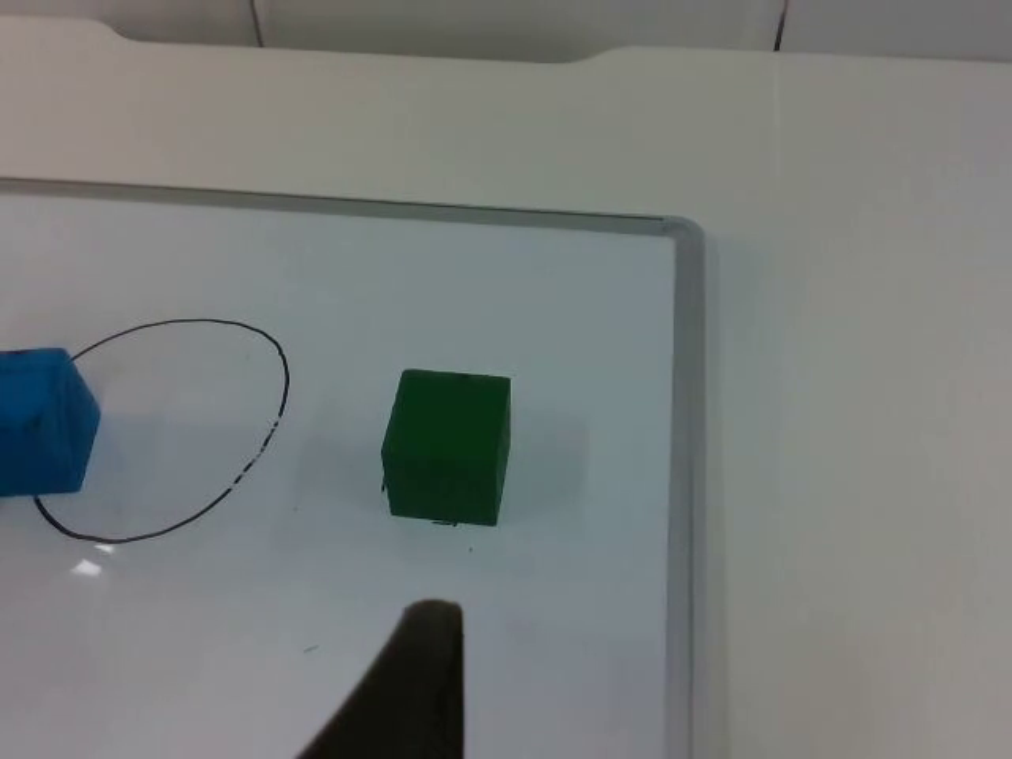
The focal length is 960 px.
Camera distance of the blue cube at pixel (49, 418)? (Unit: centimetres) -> 42.7
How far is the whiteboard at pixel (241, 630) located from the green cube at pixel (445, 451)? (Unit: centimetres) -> 11.2
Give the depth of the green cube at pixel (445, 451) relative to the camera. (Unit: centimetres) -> 39.3
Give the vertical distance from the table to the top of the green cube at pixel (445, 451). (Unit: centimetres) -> 5.3
